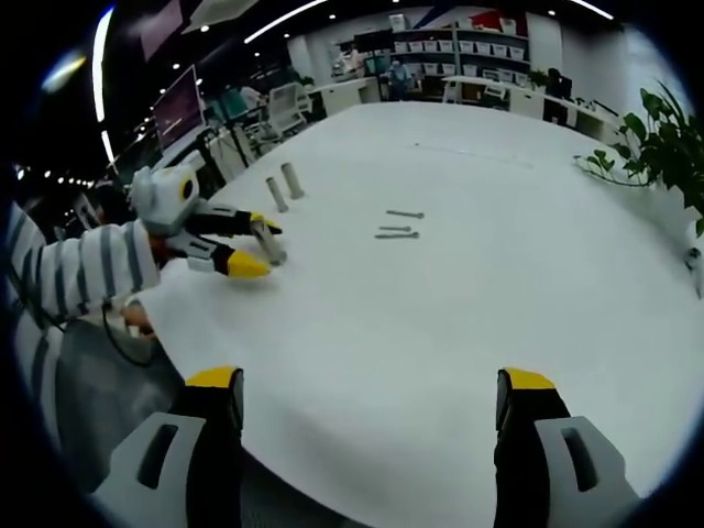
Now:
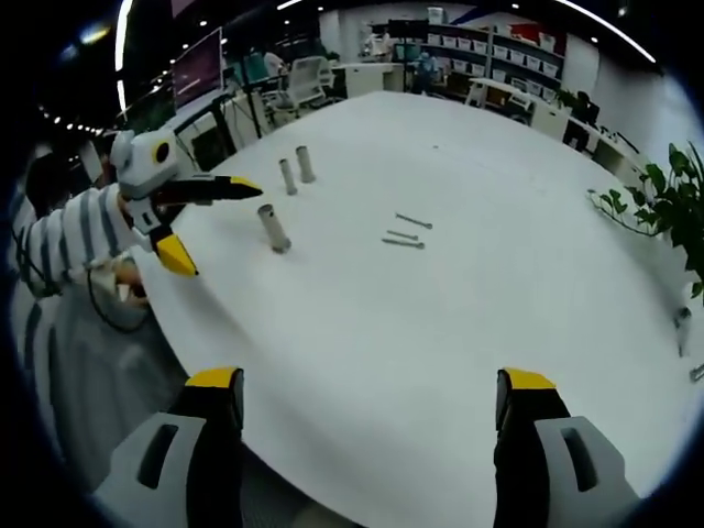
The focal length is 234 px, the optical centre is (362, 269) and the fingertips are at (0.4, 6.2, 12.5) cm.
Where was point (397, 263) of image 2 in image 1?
[393, 257]
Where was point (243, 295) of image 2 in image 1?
[244, 312]
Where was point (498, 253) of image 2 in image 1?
[494, 230]
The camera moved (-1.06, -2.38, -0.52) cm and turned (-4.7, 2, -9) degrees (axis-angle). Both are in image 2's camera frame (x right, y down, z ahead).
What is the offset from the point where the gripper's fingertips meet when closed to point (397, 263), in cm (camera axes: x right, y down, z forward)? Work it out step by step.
Same point in image 1: (393, 257)
Lens distortion: small
Corrected for the turn = (393, 257) rotated by (4.7, -2, 9) degrees = (388, 242)
Parallax in y = 242 − 263 = -21 px
Pixels from centre = 242 − 269 = -27 px
Depth = (focal length × move down − pixels from centre × move ahead) / parallax = (234 × (-2.38) − (-27) × (-0.52)) / (-21) = (-556.92 − 14.04) / (-21) = -570.96 / (-21) = 27.2 cm
Right of the camera = (x − centre x) × depth / focal length = (397 − 362) × 27.2 / 234 = 4.1 cm
Down from the camera = (y − centre y) × depth / focal length = (263 − 269) × 27.2 / 234 = -0.7 cm
From the fingertips = (right, down, depth) − fingertips = (4.1, -0.7, 27.2) − (0.4, 6.2, 12.5) = (3.7, -6.9, 14.7) cm
If I closed now, would that point be between the fingertips? no
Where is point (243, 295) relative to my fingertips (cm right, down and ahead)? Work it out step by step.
Same point in image 1: (244, 312)
Lens distortion: small
Corrected for the turn = (244, 312) rotated by (4.7, -2, 9) degrees = (231, 273)
Parallax in y = 273 − 295 = -22 px
Pixels from centre = 273 − 269 = 4 px
Depth = (focal length × move down − pixels from centre × move ahead) / parallax = (234 × (-2.38) − 4 × (-0.52)) / (-22) = (-556.92 − (-2.08)) / (-22) = -554.84 / (-22) = 25.2 cm
Right of the camera ≈ -14.1 cm
Down from the camera ≈ 3.1 cm
From the fingertips = (right, down, depth) − fingertips = (-14.1, 3.1, 25.2) − (0.4, 6.2, 12.5) = (-14.5, -3.1, 12.7) cm
If I closed now, would that point be between the fingertips? no
